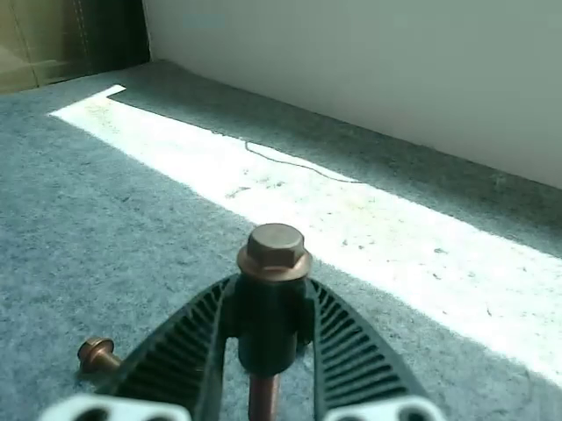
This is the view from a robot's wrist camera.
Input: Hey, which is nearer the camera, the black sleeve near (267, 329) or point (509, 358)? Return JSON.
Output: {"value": "black sleeve near (267, 329)"}
